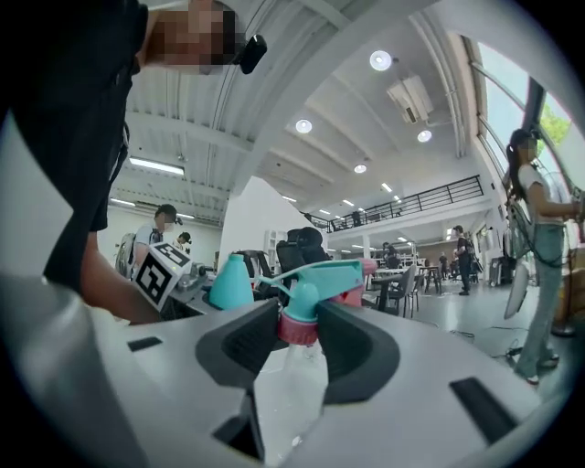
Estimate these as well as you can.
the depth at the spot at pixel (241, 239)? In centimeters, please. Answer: Approximately 337.4 centimeters
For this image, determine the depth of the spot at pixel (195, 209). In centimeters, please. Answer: Approximately 417.1 centimeters
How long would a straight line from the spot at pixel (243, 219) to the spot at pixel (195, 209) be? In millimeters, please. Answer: Approximately 2348 millimeters
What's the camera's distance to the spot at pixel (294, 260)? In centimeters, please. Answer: Approximately 135.7 centimeters
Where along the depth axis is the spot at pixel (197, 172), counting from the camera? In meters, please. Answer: Approximately 2.503 meters
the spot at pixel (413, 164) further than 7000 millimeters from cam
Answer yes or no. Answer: No
